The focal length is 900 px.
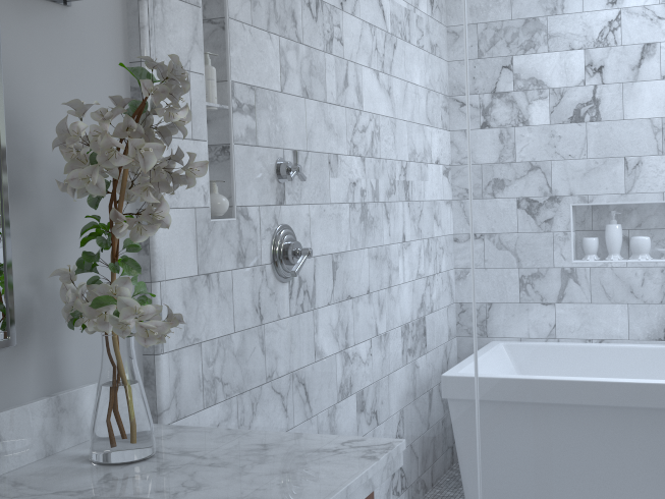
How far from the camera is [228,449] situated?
172cm

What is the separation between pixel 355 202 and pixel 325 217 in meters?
0.27

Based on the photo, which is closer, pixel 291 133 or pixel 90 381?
pixel 90 381

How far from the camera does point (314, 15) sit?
5.79m

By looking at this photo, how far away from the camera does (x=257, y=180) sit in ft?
17.1

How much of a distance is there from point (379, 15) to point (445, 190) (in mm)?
1274

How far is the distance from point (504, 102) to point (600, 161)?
84cm

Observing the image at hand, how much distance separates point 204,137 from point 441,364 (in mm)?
2024

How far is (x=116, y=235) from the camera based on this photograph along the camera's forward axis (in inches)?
64.4

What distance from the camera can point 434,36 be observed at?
21.4ft

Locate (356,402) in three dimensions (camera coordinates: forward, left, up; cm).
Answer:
(497, -14, -84)

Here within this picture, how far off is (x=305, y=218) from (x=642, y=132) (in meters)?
2.33

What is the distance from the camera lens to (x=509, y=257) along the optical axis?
591cm

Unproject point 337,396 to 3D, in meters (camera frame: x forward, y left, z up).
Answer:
(4.90, -0.03, -0.80)

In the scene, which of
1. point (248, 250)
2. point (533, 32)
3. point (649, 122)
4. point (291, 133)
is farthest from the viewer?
point (533, 32)

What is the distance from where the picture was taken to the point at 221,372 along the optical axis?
470cm

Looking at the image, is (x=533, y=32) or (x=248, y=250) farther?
(x=533, y=32)

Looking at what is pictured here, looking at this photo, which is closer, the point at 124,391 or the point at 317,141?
the point at 124,391

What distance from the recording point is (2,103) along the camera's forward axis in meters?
1.62

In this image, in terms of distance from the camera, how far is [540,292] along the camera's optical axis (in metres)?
5.74

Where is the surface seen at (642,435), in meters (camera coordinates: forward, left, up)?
(4.51, -1.57, -0.94)

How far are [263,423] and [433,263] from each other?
1.77 m

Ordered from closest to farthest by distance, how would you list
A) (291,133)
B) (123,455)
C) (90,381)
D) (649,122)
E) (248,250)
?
(123,455)
(90,381)
(248,250)
(291,133)
(649,122)
